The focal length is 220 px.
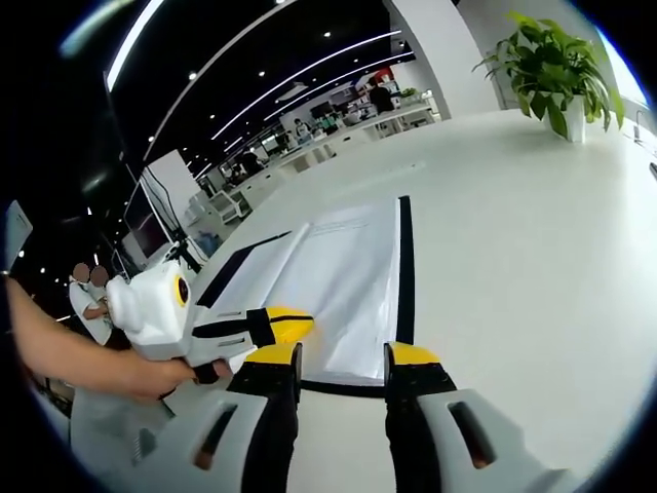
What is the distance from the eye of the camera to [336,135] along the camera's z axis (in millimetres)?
2549

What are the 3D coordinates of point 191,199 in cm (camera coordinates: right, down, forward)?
(-266.0, -93.5, 323.6)

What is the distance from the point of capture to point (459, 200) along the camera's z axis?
282mm

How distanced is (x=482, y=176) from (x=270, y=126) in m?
6.22

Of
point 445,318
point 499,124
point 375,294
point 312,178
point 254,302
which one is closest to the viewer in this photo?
point 445,318

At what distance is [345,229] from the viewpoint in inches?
13.73

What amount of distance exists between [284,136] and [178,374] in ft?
20.30

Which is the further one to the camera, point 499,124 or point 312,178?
point 312,178

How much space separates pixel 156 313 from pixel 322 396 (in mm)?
153

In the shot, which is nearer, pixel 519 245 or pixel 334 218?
pixel 519 245

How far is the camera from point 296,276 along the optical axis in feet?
1.00

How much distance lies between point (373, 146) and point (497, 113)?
0.63 m

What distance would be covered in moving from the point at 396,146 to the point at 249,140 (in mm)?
5733

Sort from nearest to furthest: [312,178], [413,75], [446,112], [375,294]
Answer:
[375,294], [312,178], [446,112], [413,75]

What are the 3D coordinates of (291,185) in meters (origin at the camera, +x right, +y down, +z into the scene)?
(-0.216, -0.308, 0.972)

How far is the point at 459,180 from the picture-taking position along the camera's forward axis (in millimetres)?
328

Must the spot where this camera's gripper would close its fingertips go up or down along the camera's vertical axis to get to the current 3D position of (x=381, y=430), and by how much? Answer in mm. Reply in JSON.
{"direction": "down", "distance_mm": 66}

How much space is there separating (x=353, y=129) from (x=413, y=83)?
4818 mm

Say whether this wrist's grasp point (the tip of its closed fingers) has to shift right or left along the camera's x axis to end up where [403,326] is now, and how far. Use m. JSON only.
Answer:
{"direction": "right", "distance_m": 0.055}

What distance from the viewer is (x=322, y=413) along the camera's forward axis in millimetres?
142

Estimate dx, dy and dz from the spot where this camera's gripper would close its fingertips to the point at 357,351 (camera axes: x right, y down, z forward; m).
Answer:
(0.013, 0.021, 0.039)

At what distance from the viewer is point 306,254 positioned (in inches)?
13.43

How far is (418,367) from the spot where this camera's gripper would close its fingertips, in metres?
0.06

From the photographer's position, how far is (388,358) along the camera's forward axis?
8.9 cm

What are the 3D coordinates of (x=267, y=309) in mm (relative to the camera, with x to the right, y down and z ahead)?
(-75, 63, 220)

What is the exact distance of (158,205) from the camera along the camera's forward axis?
19.54 inches

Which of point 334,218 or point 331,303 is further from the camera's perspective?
point 334,218
